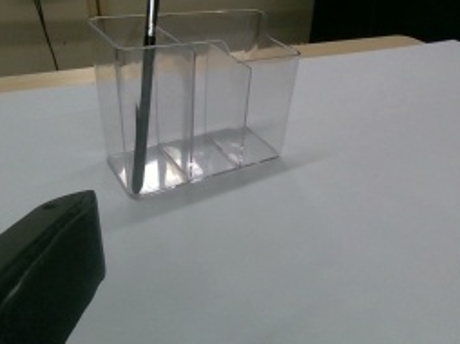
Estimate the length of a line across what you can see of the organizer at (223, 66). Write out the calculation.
Physical span ≈ 11.3 cm
Opposite edges: (190, 13), (209, 175)
Span in pixels = √((209 − 190)² + (175 − 13)²) = 163 px
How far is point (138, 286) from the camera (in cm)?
20.5
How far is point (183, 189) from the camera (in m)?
0.274
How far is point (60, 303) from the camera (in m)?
0.070
